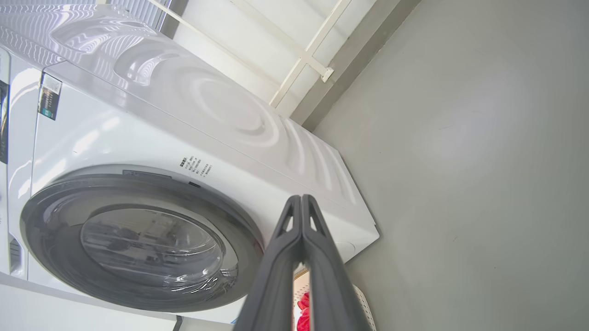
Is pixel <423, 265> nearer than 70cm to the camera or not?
Yes
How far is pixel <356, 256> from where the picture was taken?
That's 67.2cm.
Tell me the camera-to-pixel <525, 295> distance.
Around 34.1cm.
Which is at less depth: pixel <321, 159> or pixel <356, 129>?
Should be pixel <321, 159>.
